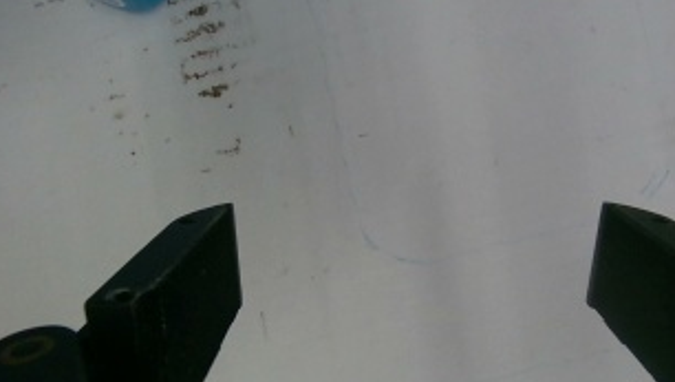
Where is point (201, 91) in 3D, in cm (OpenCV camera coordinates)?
(-7.3, -5.4, 26.9)

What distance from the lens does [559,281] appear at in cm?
25.4

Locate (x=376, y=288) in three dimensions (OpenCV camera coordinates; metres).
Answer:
(0.022, 0.053, 0.260)

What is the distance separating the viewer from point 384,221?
0.261 m

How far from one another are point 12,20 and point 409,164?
0.762ft

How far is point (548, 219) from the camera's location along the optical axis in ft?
0.837

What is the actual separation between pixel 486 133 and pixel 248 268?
15.0 cm

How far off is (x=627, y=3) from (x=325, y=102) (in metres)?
0.175

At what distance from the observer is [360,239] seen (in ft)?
0.858

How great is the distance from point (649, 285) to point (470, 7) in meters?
0.217

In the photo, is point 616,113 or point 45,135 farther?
point 45,135

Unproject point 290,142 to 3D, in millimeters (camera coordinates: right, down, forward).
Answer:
(-25, -26, 265)

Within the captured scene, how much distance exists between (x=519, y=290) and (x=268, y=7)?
20.7 centimetres

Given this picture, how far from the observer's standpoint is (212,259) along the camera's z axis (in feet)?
0.300

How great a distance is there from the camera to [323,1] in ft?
0.873

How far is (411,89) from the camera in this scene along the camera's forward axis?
0.858 feet

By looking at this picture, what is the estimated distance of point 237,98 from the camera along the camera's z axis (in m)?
0.268

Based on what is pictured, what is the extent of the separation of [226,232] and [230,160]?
0.574ft

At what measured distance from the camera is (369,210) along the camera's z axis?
262 millimetres

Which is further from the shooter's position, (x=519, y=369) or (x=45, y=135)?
(x=45, y=135)
